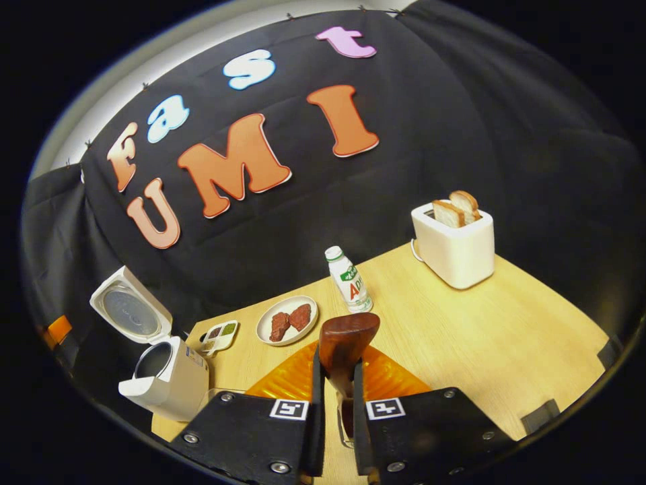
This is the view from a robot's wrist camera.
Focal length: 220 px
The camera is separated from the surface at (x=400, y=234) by 801 mm.
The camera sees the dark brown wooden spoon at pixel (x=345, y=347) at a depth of 93 mm.
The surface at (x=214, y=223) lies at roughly 762 mm from the camera.
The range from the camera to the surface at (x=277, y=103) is 588 mm.
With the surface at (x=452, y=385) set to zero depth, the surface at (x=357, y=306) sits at 277 mm.
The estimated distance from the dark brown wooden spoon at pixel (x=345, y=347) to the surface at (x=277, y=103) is 798 mm.
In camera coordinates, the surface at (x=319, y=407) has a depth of 66 mm.
